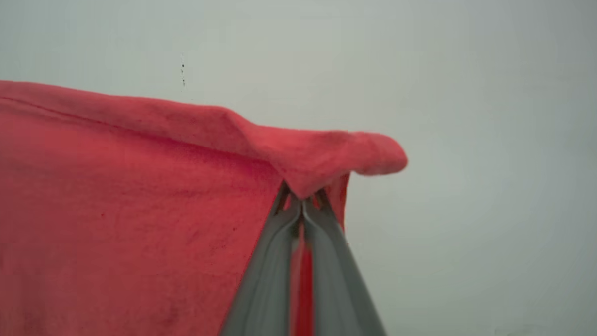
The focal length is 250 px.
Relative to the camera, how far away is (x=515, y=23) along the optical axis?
0.395 m

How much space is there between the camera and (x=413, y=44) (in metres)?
0.427

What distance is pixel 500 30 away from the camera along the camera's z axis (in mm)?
400

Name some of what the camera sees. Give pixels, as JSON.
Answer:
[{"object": "garment", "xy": [131, 197]}]

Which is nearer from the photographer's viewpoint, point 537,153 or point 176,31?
point 537,153

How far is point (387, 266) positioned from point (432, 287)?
90mm

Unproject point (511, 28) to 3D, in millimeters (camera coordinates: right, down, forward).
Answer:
(363, -238, 397)

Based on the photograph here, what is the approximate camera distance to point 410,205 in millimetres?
421

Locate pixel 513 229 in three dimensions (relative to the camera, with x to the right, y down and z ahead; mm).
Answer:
(355, 102, 395)

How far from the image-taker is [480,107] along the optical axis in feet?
1.328

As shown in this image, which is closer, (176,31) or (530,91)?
(530,91)

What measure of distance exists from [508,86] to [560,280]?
0.347 m

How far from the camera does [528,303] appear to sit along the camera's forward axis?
41.9cm

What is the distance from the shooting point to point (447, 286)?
44.3 cm

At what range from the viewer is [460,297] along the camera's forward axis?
1.454 ft

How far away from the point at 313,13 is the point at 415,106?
0.254 meters

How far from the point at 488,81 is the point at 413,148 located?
17.7 cm
